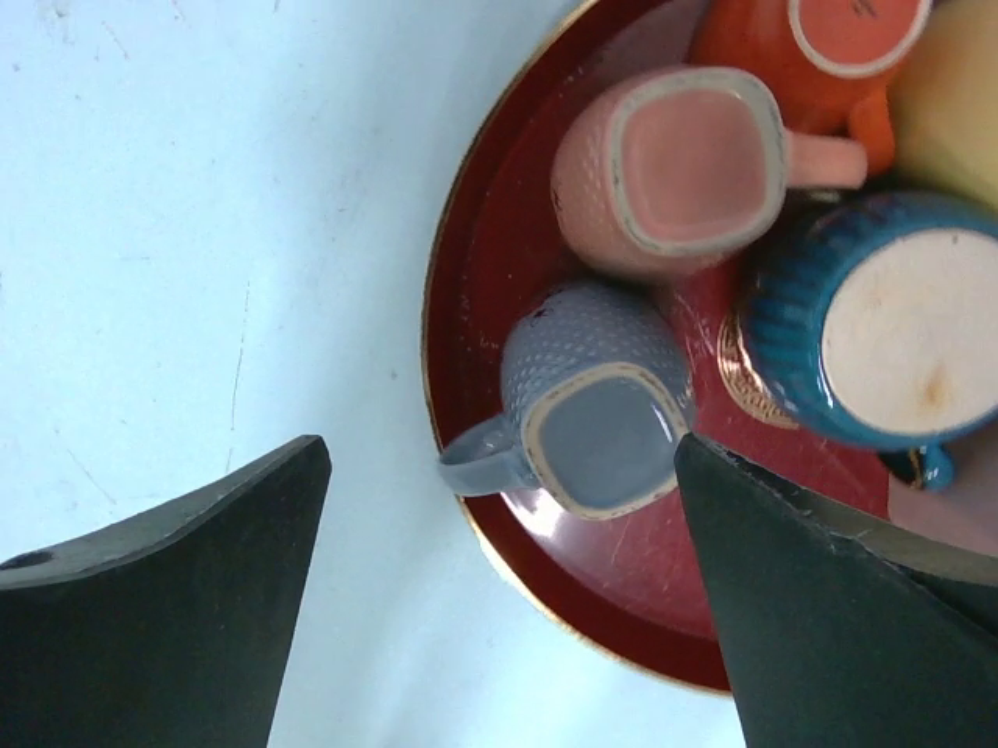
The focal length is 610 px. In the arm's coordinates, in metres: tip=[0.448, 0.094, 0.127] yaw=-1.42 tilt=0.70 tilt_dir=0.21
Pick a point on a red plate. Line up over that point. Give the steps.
Red plate: pixel (618, 577)
Going straight down, the gripper lands at: (508, 410)
Offset right in the image ≈ 0.045 m
Offset up in the image ≈ -0.093 m
Image right, in the arm's axes = (cos(yaw), sin(yaw)) = (cos(-1.42), sin(-1.42)) = (0.150, -0.989)
Image up, in the arm's axes = (-sin(yaw), cos(yaw)) = (0.989, 0.150)
Move = offset right × image right + offset up × image up = 0.045 × (0.150, -0.989) + (-0.093) × (0.989, 0.150) = (-0.085, -0.058) m
New position = tip + move = (0.448, 0.094) + (-0.085, -0.058) = (0.363, 0.036) m
Distance to move = √((-0.085)² + (-0.058)²) = 0.103 m
Already lined up (within 0.02 m)? 0.103 ≥ 0.02, so no
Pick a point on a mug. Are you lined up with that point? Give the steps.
Mug: pixel (594, 419)
Going straight down, the gripper lands at: (508, 410)
Offset right in the image ≈ 0.025 m
Offset up in the image ≈ 0.000 m
Image right, in the arm's axes = (cos(yaw), sin(yaw)) = (cos(-1.42), sin(-1.42)) = (0.150, -0.989)
Image up, in the arm's axes = (-sin(yaw), cos(yaw)) = (0.989, 0.150)
Move = offset right × image right + offset up × image up = 0.025 × (0.150, -0.989) + 0.000 × (0.989, 0.150) = (0.004, -0.025) m
New position = tip + move = (0.448, 0.094) + (0.004, -0.025) = (0.452, 0.069) m
Distance to move = √(0.004² + (-0.025)²) = 0.025 m
Lined up (within 0.02 m)? 0.025 ≥ 0.02, so no
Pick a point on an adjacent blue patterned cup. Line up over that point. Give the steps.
Adjacent blue patterned cup: pixel (870, 307)
Going straight down, the gripper lands at: (508, 410)
Offset right in the image ≈ 0.106 m
Offset up in the image ≈ 0.031 m
Image right, in the arm's axes = (cos(yaw), sin(yaw)) = (cos(-1.42), sin(-1.42)) = (0.150, -0.989)
Image up, in the arm's axes = (-sin(yaw), cos(yaw)) = (0.989, 0.150)
Move = offset right × image right + offset up × image up = 0.106 × (0.150, -0.989) + 0.031 × (0.989, 0.150) = (0.047, -0.100) m
New position = tip + move = (0.448, 0.094) + (0.047, -0.100) = (0.495, -0.006) m
Distance to move = √(0.047² + (-0.100)²) = 0.110 m
Already lined up (within 0.02 m)? 0.110 ≥ 0.02, so no
